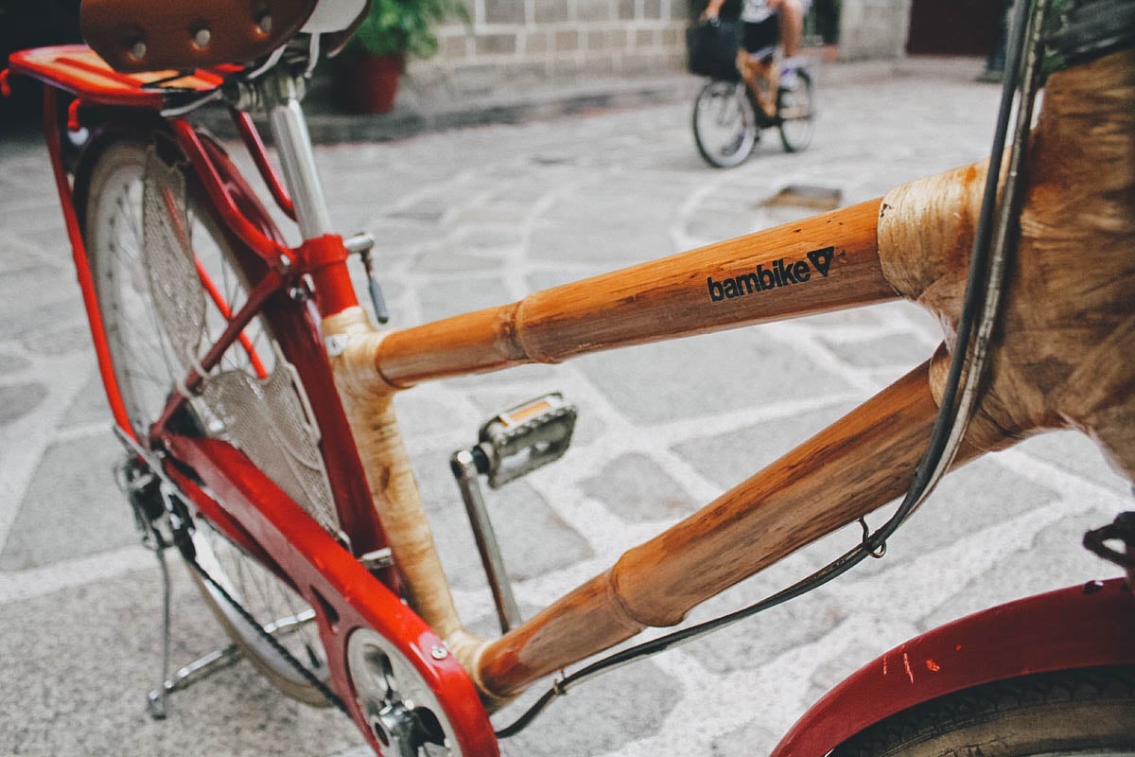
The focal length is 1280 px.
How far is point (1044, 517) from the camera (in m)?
1.65
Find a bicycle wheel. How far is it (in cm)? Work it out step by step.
Location: (166, 341)
Endpoints: (121, 146), (303, 699)
Apparent span = sqrt((303 - 121)**2 + (699 - 146)**2) = 582 px
Physical span ~ 62.0 cm
Distance = focal length * physical span / apparent span = 1280 * 62.0 / 582 = 136.4 cm
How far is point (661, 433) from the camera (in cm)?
192.1
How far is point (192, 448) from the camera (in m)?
1.30
